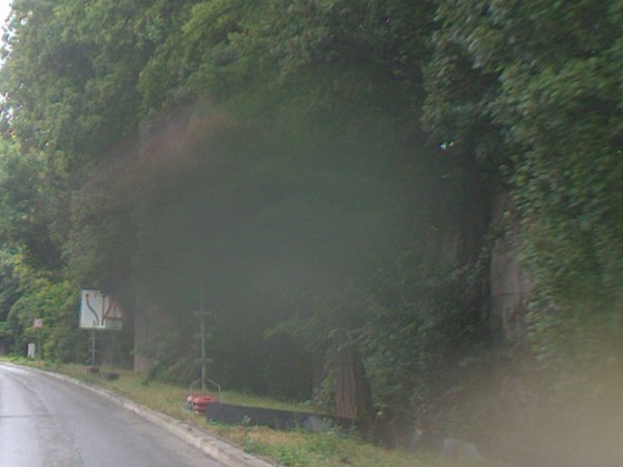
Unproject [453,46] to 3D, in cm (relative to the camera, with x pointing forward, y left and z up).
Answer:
(1880, -161, 206)

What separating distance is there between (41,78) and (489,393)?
39122 millimetres

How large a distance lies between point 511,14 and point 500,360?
998 cm

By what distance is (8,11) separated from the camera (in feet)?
196

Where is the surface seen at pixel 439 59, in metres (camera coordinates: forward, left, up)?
(20.07, -1.56, 2.05)

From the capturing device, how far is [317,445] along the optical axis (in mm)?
20564

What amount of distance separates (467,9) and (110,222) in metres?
50.1

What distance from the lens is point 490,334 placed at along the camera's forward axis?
955 inches

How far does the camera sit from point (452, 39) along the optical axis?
18736 mm

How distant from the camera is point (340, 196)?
96.1 feet

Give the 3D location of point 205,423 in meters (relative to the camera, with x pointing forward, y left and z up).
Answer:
(26.45, 1.77, -3.07)

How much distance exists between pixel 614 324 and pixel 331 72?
30.3ft

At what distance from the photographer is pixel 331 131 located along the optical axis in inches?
898

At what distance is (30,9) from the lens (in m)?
52.0

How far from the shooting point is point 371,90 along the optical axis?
81.0 feet

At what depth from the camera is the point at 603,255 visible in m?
15.5
